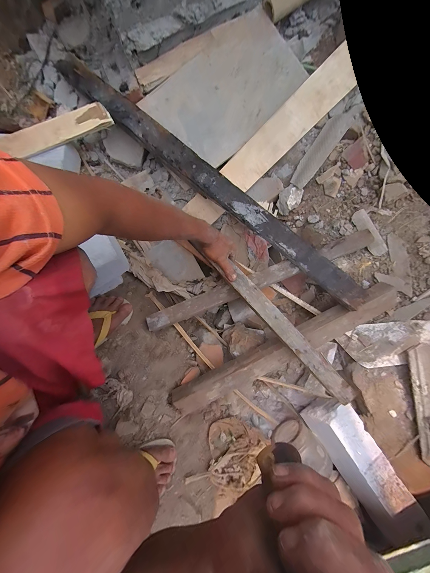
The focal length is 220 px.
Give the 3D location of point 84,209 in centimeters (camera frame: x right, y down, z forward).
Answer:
(-12.2, -7.3, 20.3)

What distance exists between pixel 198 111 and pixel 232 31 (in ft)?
0.843

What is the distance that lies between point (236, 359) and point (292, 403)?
0.222m

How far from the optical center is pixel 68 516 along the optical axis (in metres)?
0.134

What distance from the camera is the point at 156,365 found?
551 millimetres

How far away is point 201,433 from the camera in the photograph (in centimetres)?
54.9

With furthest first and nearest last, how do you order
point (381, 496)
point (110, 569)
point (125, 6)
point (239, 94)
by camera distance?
point (239, 94)
point (125, 6)
point (381, 496)
point (110, 569)

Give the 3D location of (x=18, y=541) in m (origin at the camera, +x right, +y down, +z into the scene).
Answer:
(-0.114, 0.148, 0.125)

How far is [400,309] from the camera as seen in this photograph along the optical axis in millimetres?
546

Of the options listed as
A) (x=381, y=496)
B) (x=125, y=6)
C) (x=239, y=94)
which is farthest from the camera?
(x=239, y=94)

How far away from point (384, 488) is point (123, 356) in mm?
658

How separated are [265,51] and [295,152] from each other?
307 mm

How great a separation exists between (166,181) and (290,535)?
0.758 m

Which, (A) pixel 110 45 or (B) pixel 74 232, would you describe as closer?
(B) pixel 74 232

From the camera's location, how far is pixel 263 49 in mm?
637

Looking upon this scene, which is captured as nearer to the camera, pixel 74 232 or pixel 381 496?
pixel 74 232

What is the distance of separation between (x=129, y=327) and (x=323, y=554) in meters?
0.524

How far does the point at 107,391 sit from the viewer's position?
19.53 inches

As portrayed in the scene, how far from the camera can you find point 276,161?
0.640 m

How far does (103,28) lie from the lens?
2.109ft

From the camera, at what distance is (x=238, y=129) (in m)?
0.648

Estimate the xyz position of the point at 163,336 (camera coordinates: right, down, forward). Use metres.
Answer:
(-0.141, 0.135, 0.584)

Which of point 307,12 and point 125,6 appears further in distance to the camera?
point 307,12
